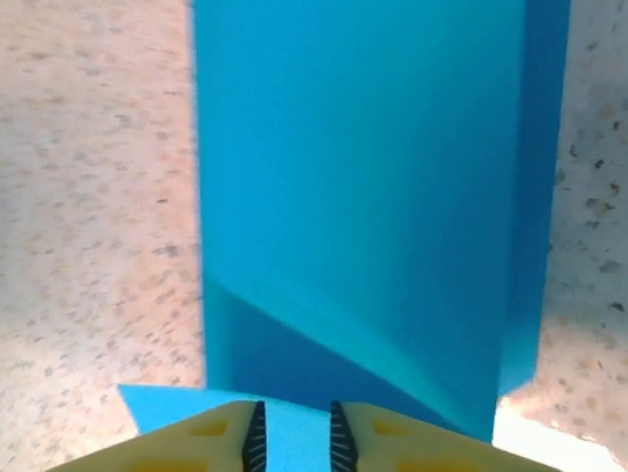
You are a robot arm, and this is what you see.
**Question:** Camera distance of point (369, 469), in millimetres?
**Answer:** 65 millimetres

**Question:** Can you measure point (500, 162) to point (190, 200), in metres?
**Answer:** 0.094 metres

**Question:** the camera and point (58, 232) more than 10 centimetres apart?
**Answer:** yes

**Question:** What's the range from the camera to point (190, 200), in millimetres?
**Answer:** 162 millimetres

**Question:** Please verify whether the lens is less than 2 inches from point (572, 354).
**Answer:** no

